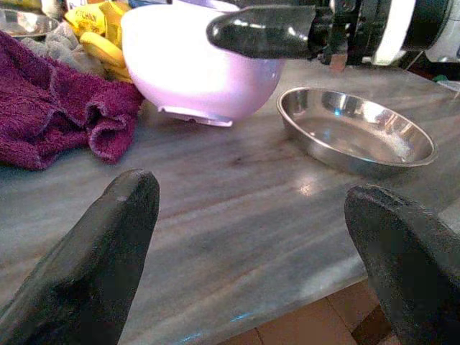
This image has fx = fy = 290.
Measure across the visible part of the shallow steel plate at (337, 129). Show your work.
True span ≈ 14.3 cm
Edges: (278, 109), (432, 161)
Span in pixels = √((432 − 278)² + (161 − 109)²) = 163 px
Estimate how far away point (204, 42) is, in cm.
19.1
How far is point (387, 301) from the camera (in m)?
0.077
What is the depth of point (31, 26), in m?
0.395
